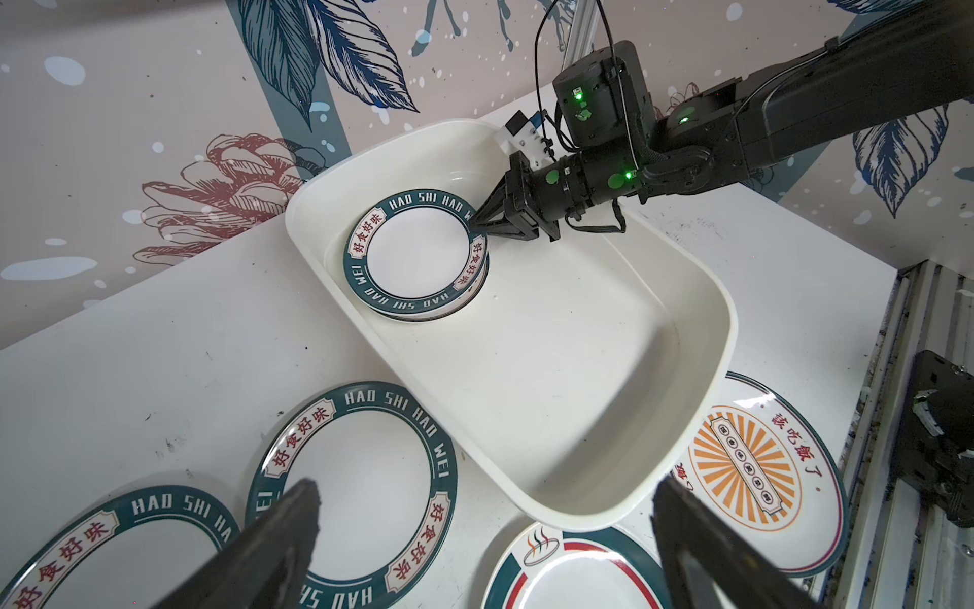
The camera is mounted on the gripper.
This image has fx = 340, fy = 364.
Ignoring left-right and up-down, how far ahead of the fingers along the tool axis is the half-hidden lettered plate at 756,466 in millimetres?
~180 millimetres
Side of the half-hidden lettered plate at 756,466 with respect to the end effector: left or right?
Right
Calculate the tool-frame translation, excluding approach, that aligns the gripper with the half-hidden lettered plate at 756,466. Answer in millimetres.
Right by 286 millimetres; down by 219 millimetres
